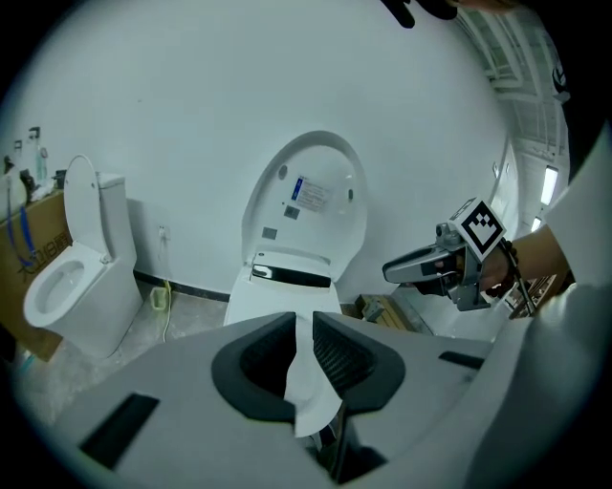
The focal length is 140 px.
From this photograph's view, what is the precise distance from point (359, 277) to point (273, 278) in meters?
0.617

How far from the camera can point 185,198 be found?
508 mm

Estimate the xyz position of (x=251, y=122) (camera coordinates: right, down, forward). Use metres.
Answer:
(-0.194, -0.431, 0.416)

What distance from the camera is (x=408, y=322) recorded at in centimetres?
86.8

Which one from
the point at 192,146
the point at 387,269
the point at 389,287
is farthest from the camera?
the point at 389,287

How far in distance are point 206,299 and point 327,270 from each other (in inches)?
32.27

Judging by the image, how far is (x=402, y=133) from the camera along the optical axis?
492 millimetres

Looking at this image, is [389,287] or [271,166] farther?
[389,287]

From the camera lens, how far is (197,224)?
57.5 cm

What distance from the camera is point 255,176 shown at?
0.512 meters

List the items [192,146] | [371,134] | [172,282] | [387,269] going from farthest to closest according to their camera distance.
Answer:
[172,282] → [371,134] → [192,146] → [387,269]

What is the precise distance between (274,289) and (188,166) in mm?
595

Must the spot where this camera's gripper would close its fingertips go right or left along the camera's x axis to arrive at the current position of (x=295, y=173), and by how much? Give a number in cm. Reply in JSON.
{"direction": "left", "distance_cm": 4.0}

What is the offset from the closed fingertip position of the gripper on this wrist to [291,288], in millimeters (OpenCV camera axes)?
(-57, 116, 394)

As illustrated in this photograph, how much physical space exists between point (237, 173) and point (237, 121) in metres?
0.195

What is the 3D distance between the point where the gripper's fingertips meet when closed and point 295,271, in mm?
422

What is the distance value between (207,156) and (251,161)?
18.5 centimetres

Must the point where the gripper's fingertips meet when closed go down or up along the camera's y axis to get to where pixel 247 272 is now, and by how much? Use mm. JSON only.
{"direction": "down", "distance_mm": 57}

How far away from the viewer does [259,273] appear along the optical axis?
488 millimetres

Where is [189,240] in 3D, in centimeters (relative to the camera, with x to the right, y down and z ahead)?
(-56.8, -0.9, 60.5)

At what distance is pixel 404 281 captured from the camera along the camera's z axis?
0.612 ft

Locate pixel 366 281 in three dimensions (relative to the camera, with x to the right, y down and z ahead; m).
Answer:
(0.422, 0.269, 0.923)

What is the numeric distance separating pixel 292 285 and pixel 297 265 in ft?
0.273

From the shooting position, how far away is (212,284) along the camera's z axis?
2.484 feet

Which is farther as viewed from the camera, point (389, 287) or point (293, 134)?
point (389, 287)

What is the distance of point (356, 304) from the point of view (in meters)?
1.043
